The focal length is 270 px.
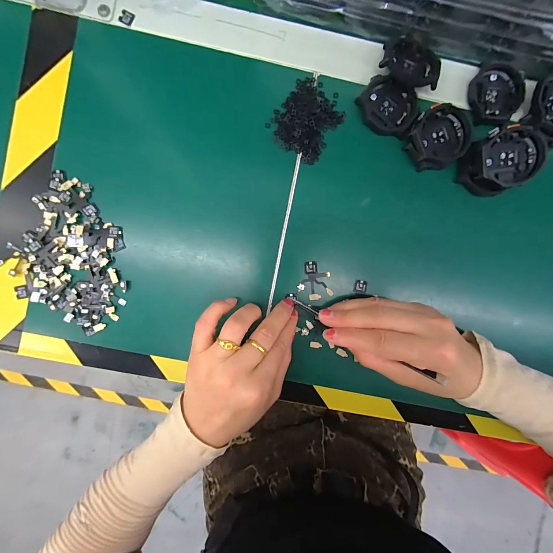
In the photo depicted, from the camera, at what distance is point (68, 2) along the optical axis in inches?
9.07

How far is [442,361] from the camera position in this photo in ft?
0.605

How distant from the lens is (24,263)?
0.778ft

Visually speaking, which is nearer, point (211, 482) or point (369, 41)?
point (369, 41)

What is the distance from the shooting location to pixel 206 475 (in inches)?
16.80

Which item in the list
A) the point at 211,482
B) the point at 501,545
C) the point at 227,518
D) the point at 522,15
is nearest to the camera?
the point at 522,15

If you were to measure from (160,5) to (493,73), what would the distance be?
1.017 feet

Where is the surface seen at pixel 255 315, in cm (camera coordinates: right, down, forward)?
(-1.6, 3.1, 21.2)

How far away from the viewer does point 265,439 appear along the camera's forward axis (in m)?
0.396

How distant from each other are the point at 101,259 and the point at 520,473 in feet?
3.654

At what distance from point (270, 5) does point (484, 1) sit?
7.05 inches

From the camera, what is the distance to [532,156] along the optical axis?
0.235 metres

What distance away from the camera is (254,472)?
1.221 feet

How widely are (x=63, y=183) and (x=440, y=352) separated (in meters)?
0.325

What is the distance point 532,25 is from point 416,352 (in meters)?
0.292

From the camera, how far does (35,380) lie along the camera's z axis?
100.6 cm

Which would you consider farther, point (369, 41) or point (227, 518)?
point (227, 518)

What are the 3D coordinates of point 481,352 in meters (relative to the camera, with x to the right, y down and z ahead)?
(0.169, 0.063, 0.226)

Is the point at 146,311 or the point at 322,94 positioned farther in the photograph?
the point at 146,311

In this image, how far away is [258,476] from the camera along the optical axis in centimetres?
36.4

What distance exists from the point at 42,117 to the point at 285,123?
0.214 meters

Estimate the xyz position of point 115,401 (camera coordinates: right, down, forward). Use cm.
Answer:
(-61.2, 47.6, 103.8)

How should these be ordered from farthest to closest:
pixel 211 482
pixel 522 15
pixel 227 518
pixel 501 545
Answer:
pixel 501 545 → pixel 211 482 → pixel 227 518 → pixel 522 15
